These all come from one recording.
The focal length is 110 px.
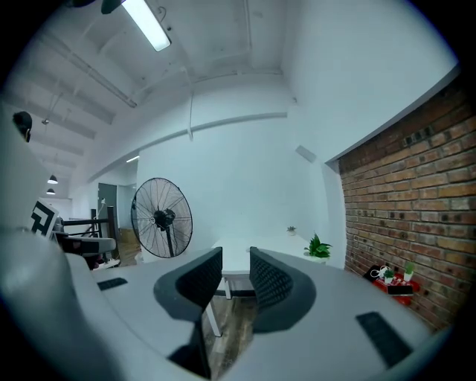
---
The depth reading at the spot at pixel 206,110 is 1.201 meters.
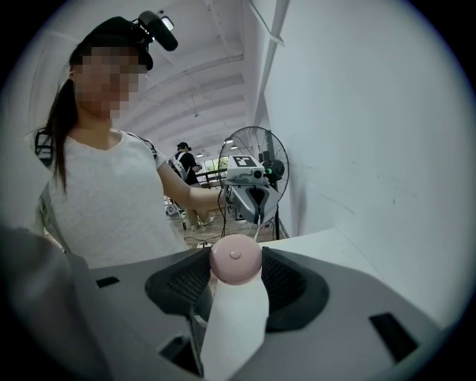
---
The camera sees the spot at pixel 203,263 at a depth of 0.086 meters.
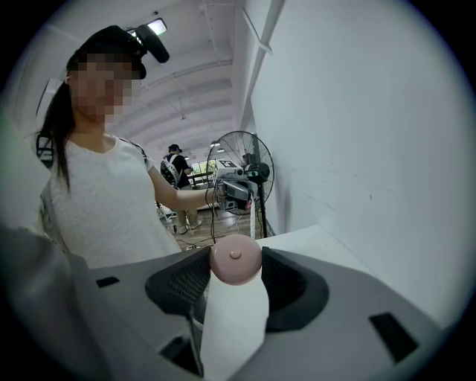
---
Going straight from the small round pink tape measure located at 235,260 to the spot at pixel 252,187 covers 0.203 meters.
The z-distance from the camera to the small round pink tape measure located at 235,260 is 0.097 meters.
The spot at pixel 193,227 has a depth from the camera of 2.251 meters.
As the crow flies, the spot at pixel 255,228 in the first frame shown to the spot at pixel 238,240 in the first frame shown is 0.210 meters.
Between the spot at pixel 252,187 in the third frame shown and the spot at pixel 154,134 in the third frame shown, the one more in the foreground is the spot at pixel 252,187 in the third frame shown.
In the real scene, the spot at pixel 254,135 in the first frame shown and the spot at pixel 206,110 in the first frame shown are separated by 0.708 meters, point to point.
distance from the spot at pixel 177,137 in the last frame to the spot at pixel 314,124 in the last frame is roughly 4.752 meters
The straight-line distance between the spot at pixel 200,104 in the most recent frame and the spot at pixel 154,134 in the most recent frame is 2.169 meters.
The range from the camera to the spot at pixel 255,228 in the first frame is 1.081 meters.
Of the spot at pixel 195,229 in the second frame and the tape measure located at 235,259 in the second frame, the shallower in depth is the tape measure located at 235,259 in the second frame.
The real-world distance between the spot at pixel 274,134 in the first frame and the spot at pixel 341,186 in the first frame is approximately 0.860 meters.
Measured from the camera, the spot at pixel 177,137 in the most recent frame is 3.845 meters away.
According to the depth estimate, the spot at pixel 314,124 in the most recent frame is 0.427 meters from the camera.
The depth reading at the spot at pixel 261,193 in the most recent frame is 0.935 meters.
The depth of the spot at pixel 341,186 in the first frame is 0.848 meters.
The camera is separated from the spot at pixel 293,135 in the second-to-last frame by 0.802 meters.
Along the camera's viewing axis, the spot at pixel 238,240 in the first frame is 1.010 meters out.
